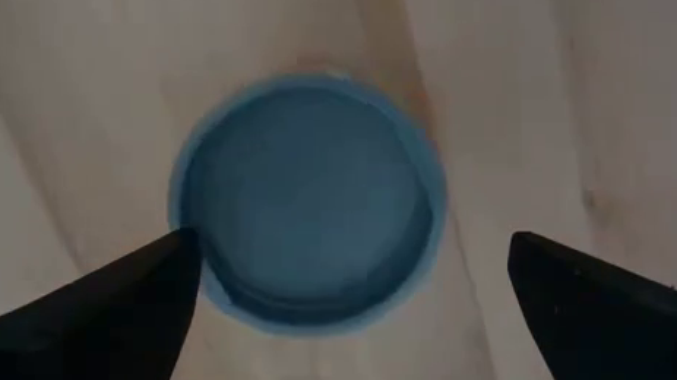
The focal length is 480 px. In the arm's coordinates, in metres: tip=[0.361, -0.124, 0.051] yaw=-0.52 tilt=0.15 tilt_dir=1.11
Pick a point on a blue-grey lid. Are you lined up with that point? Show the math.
Blue-grey lid: at (296, 244)
Where the gripper would land: (353, 191)
Error right in the image ≈ -0.019 m
Error up in the image ≈ -0.012 m
Image right, in the arm's axes = (cos(yaw), sin(yaw)) = (cos(-0.52), sin(-0.52)) = (0.868, -0.497)
Image up, in the arm's axes = (-sin(yaw), cos(yaw)) = (0.497, 0.868)
Move = error right × image right + error up × image up = -0.019 × (0.868, -0.497) + (-0.012) × (0.497, 0.868) = (-0.022, -0.001) m
New position = tip + move = (0.361, -0.124) + (-0.022, -0.001) = (0.339, -0.125) m
Distance to move = √((-0.022)² + (-0.001)²) = 0.022 m
Lined up (within 0.02 m)? 0.022 ≥ 0.02, so no
